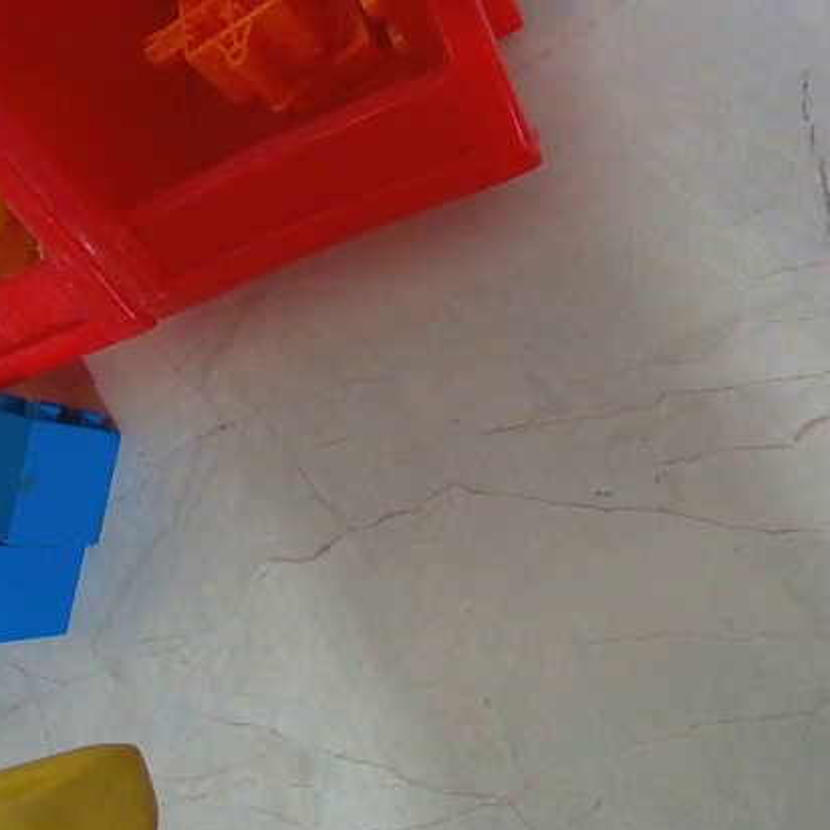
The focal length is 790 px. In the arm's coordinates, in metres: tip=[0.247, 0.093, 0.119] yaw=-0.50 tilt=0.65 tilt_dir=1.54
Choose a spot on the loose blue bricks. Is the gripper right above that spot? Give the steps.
Loose blue bricks: pixel (7, 524)
Going straight down, the gripper lands at: (684, 674)
Error right in the image ~ -0.196 m
Error up in the image ~ 0.041 m
Image right, in the arm's axes = (cos(yaw), sin(yaw)) = (cos(-0.50), sin(-0.50)) = (0.878, -0.479)
Image up, in the arm's axes = (-sin(yaw), cos(yaw)) = (0.479, 0.878)
Move = error right * image right + error up * image up = -0.196 * (0.878, -0.479) + 0.041 * (0.479, 0.878) = (-0.152, 0.130) m
Target = tip + move = (0.247, 0.093) + (-0.152, 0.130) = (0.095, 0.223) m
Length of the move = sqrt((-0.152)**2 + 0.130**2) = 0.200 m
Lined up (within 0.02 m)? 0.200 >= 0.02, so no
